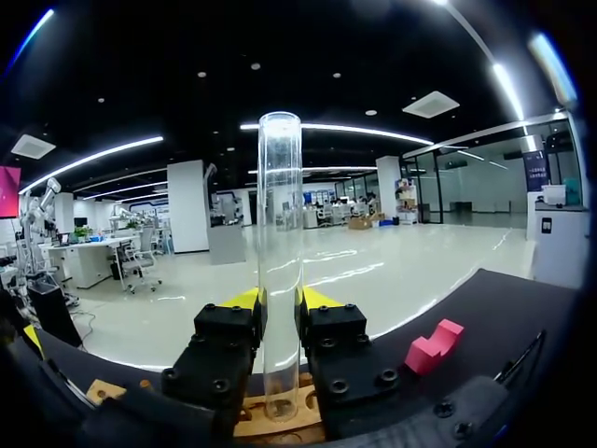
more remote of the test tube near column 281, row 234 and pixel column 360, row 291: Pixel column 360, row 291
foreground pick, pixel column 427, row 342 vs pixel column 137, row 239: Pixel column 427, row 342
nearer item, pixel column 224, row 208 vs pixel column 182, row 254: Pixel column 182, row 254
camera depth of pixel column 325, row 255: 3.56 metres
range to pixel column 427, row 160: 5.00 metres
pixel column 325, row 255 to the test tube near column 281, row 234 straight line: 3.61 metres
